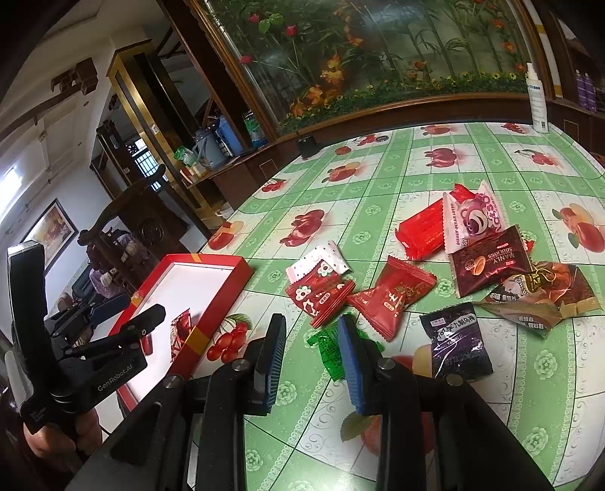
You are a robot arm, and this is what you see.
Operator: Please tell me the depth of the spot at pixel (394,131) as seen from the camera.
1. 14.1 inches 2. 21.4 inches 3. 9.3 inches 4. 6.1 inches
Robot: 2
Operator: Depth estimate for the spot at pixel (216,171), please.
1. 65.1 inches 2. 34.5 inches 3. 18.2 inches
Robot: 1
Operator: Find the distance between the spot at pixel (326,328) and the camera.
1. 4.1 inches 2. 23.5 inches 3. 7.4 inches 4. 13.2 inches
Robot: 3
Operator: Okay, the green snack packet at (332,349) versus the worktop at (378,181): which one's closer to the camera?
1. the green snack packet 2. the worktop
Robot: 1
